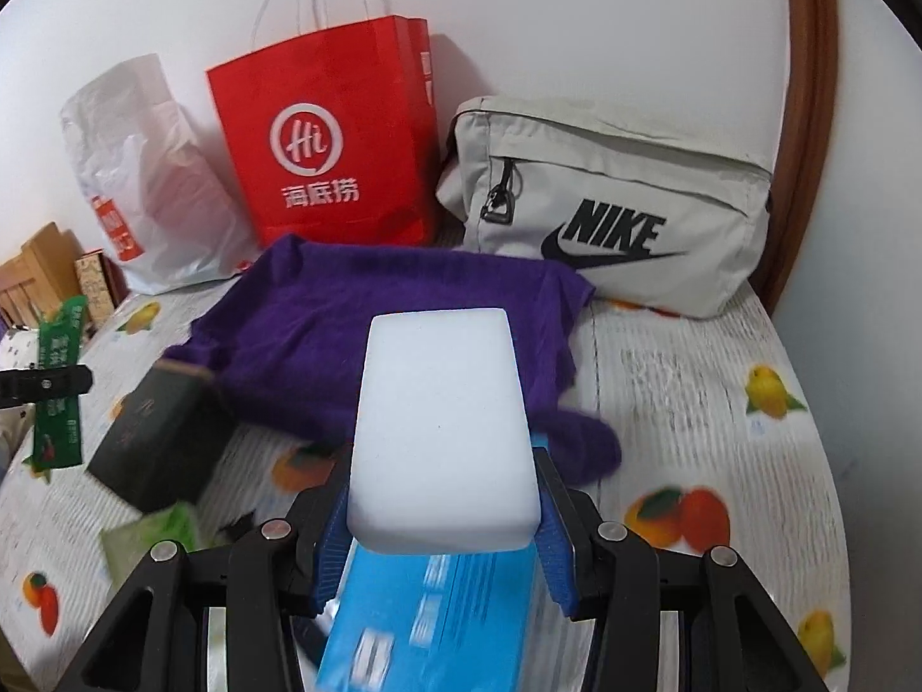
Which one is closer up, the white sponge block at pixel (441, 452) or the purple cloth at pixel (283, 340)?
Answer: The white sponge block
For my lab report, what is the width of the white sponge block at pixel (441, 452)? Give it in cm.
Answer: 5.0cm
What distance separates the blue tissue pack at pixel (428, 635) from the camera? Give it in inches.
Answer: 5.3in
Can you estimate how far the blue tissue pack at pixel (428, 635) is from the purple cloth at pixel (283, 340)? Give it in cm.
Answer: 29.2cm
